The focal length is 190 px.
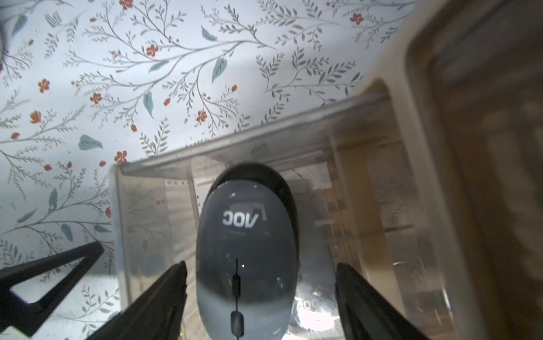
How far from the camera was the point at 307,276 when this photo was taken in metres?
0.205

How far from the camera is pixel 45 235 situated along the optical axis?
22.3cm

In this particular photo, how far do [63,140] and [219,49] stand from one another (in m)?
0.222

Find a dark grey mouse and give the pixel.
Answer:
[246, 235]

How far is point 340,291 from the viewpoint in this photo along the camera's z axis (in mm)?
96

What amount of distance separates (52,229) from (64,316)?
0.301 ft

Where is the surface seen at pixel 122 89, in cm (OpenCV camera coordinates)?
(-17.7, -9.1, 24.0)

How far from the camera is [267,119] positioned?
227 millimetres

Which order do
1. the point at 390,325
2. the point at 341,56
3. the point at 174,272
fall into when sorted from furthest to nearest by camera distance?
the point at 341,56 > the point at 174,272 > the point at 390,325

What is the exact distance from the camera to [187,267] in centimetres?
19.2

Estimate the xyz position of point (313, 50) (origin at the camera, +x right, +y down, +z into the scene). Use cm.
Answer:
(6.2, -13.3, 23.3)

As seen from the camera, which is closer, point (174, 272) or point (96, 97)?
point (174, 272)

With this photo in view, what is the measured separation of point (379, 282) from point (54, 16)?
1.666ft

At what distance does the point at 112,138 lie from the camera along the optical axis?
0.765ft

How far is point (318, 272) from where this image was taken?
0.205 meters

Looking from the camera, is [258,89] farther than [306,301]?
Yes

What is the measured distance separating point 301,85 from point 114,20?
259mm

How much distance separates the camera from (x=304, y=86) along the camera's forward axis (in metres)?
0.229
